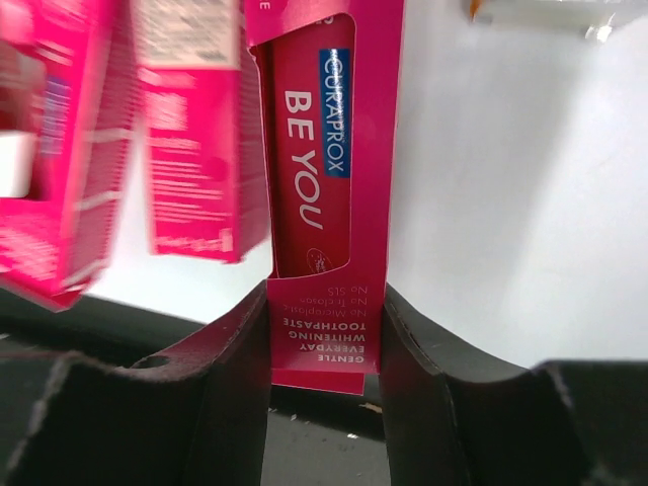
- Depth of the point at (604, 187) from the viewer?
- Looks like 153 millimetres.
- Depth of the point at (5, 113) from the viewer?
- Looks like 170 millimetres.
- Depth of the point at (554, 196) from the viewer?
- Looks like 157 millimetres.
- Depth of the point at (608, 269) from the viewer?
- Looks like 161 millimetres.
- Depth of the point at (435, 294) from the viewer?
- Looks like 178 millimetres.
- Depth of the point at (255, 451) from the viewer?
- Looks like 97 millimetres.
